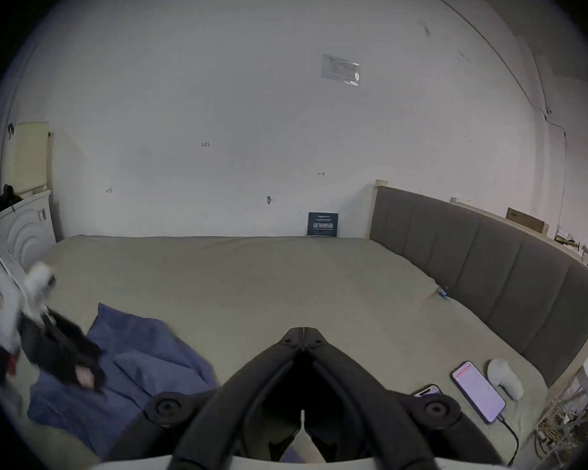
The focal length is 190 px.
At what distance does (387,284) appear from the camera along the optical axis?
1.875ft

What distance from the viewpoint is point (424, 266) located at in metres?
0.617

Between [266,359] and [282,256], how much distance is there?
27.78 inches

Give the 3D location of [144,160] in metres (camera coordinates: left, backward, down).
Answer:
(0.796, -0.792, -0.402)

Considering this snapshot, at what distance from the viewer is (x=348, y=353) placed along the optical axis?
1.121 feet

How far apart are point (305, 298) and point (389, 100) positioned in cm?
121.3

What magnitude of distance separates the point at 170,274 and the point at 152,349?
0.339 m

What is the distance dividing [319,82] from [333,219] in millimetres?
782

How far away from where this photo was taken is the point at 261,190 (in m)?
0.981

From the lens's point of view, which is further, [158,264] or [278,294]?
[158,264]

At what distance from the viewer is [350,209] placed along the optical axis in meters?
1.108

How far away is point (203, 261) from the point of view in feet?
2.247

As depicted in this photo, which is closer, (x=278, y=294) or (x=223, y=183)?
(x=278, y=294)

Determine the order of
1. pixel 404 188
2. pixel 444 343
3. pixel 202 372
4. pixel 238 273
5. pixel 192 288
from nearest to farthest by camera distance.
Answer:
pixel 202 372 < pixel 444 343 < pixel 192 288 < pixel 238 273 < pixel 404 188

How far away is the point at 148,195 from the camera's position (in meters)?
0.856

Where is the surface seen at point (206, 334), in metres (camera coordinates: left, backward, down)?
(0.194, -0.363, 0.214)

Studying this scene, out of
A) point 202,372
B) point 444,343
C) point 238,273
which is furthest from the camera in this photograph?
point 238,273

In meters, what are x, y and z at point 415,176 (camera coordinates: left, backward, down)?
(-0.815, -1.115, -0.407)

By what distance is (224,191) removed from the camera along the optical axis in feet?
3.096

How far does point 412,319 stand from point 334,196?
0.791 metres

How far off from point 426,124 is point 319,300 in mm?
1359

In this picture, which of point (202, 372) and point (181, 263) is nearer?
point (202, 372)

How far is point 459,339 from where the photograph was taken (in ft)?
1.039
